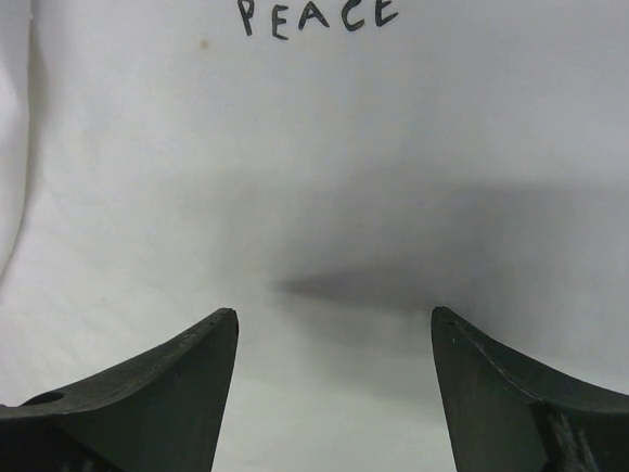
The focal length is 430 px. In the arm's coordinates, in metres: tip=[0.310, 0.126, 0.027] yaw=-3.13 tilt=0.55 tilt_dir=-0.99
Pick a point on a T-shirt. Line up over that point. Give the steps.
T-shirt: pixel (329, 168)
Going straight down, the gripper lands at: (344, 302)
Offset right in the picture: about -0.003 m
Offset up in the picture: about 0.050 m
Picture right, in the arm's axes = (cos(yaw), sin(yaw)) = (cos(-3.13), sin(-3.13)) = (-1.000, -0.012)
Picture up, in the arm's axes = (-sin(yaw), cos(yaw)) = (0.012, -1.000)
Move = offset right * picture right + offset up * picture up = -0.003 * (-1.000, -0.012) + 0.050 * (0.012, -1.000) = (0.004, -0.050) m
Goal = tip + move = (0.310, 0.126) + (0.004, -0.050) = (0.314, 0.076) m
Length of the move = sqrt(0.004^2 + (-0.050)^2) = 0.050 m
Lined up to begin with (within 0.02 m)? 0.050 >= 0.02, so no
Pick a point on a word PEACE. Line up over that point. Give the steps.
Word PEACE: pixel (352, 22)
Going straight down, the gripper lands at: (344, 302)
Offset right in the picture: about 0.005 m
Offset up in the picture: about 0.092 m
Picture right, in the arm's axes = (cos(yaw), sin(yaw)) = (cos(-3.13), sin(-3.13)) = (-1.000, -0.012)
Picture up, in the arm's axes = (-sin(yaw), cos(yaw)) = (0.012, -1.000)
Move = offset right * picture right + offset up * picture up = 0.005 * (-1.000, -0.012) + 0.092 * (0.012, -1.000) = (-0.004, -0.092) m
Goal = tip + move = (0.310, 0.126) + (-0.004, -0.092) = (0.306, 0.034) m
Length of the move = sqrt((-0.004)^2 + (-0.092)^2) = 0.092 m
Lined up to begin with (within 0.02 m)? 0.092 >= 0.02, so no
